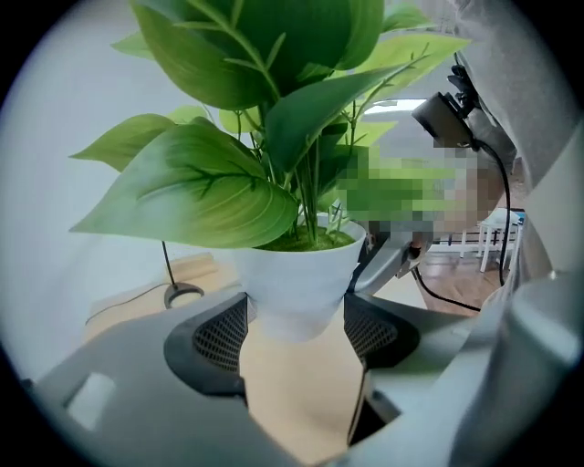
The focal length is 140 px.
Measure the point at (222, 255) to the point at (286, 317), straight line.
1: 569.4 cm
2: 301.5 cm
3: 159.6 cm
4: 84.5 cm
4
What depth does the camera see the point at (222, 255) at?
1: 79.6 cm
2: 49.5 cm
3: 128.2 cm
1
Depth estimate for the point at (286, 317), please.
1: 8.0 cm
2: 4.5 cm
3: 13.9 cm
4: 2.6 cm
1
